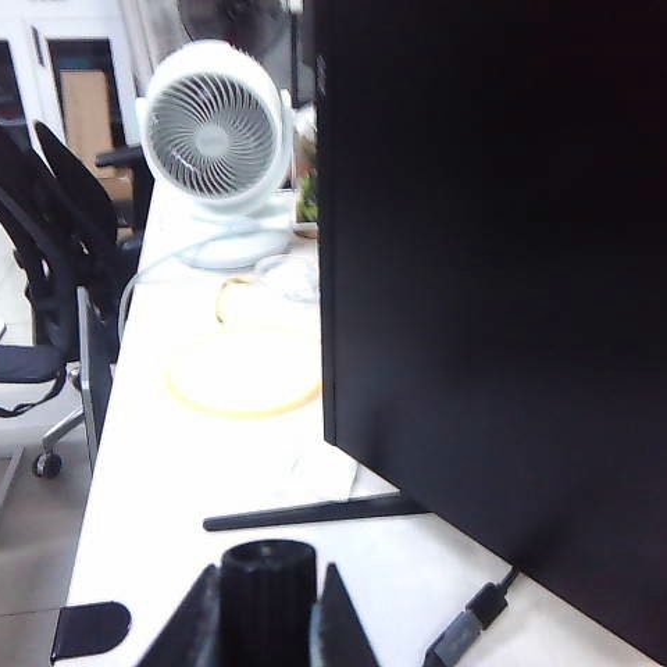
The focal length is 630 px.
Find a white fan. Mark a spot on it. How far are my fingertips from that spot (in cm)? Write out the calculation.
Where the fingertips would meet: at (275, 577), depth ≈ 9.6 cm
White fan: at (213, 114), depth ≈ 90.2 cm
Ahead = object depth − fingertip depth = 90.2 − 9.6 = 80.6 cm
Right of the fingertips ≈ -16.4 cm
Down from the fingertips ≈ -34.6 cm
Distance = √(ahead² + right² + down²) = √(80.6² + (-16.4)² + (-34.6)²) = 89.2 cm
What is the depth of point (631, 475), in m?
0.34
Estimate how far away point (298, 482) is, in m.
0.57
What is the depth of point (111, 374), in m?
1.12
